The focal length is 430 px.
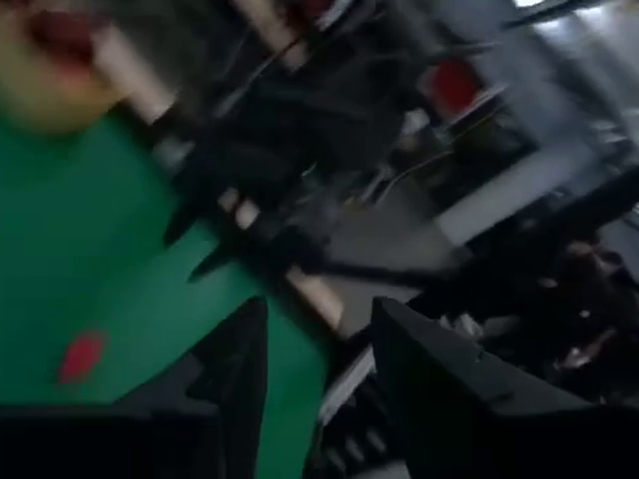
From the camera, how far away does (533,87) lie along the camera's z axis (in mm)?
4564

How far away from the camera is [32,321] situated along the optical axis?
0.36 metres

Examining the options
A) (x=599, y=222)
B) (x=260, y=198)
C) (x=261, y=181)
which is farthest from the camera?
(x=599, y=222)

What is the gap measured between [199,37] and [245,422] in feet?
12.23

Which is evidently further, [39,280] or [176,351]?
[176,351]

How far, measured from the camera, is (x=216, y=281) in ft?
1.96

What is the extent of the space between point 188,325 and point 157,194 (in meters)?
0.21

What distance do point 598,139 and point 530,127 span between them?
0.67m

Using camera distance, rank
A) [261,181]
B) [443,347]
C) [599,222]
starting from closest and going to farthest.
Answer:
[443,347] < [261,181] < [599,222]

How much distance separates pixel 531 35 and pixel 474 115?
2.867 feet

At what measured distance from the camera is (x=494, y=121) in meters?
4.74

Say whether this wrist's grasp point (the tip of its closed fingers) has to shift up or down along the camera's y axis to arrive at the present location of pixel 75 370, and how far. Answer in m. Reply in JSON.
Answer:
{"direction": "down", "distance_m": 0.095}

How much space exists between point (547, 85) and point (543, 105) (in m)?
0.19

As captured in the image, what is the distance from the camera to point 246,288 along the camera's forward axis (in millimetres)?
649

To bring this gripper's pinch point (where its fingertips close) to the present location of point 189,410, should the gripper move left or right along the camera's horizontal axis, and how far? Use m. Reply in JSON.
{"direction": "left", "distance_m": 0.017}

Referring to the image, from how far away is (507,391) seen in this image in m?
0.06

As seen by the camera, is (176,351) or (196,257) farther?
(196,257)

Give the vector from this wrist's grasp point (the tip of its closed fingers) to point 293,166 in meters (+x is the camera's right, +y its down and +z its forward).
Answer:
(-0.020, -0.072, 0.197)

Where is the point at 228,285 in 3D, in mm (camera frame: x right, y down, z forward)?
(-133, 67, 616)

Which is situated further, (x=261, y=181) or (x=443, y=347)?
(x=261, y=181)

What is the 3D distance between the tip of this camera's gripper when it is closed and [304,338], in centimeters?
60.0

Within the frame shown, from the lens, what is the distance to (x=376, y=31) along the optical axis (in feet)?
1.06

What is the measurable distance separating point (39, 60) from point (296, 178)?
1.128 ft

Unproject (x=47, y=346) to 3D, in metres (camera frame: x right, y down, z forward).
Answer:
(-0.237, 0.093, 0.354)

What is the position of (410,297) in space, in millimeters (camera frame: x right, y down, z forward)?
(133, 86, 651)

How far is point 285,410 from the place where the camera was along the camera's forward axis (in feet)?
1.83

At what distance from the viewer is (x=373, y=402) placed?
28.66 inches
